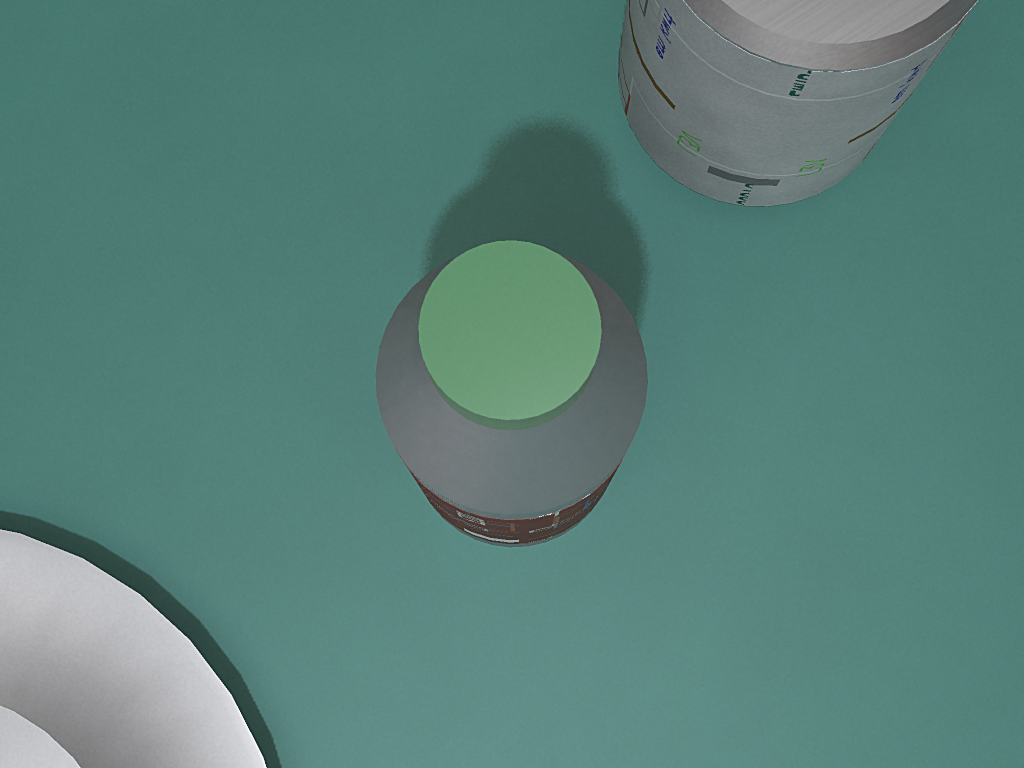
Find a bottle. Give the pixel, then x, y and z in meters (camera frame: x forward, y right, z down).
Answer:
(512, 390), at (0.260, 0.000, 0.001)

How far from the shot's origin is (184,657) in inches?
15.51

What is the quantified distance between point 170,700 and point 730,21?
0.692ft

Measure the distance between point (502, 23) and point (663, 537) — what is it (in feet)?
0.48

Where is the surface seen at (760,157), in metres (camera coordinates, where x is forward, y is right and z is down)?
(0.381, 0.059, -0.054)

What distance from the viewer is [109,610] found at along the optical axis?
39.7 cm

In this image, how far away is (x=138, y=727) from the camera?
1.295 ft

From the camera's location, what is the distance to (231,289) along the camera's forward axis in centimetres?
42.3

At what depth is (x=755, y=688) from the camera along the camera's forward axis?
40.6 centimetres

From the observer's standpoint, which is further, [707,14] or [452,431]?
[707,14]

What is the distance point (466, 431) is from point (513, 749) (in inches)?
5.81

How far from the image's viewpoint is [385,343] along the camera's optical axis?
1.007 feet

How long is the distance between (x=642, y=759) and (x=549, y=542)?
0.195 feet

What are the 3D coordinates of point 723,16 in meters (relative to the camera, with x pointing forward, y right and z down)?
(0.321, 0.042, -0.074)

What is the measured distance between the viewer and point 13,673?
0.40 metres

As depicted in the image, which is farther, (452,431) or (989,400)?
(989,400)

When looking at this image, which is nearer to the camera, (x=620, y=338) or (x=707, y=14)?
(x=620, y=338)

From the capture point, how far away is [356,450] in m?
0.42
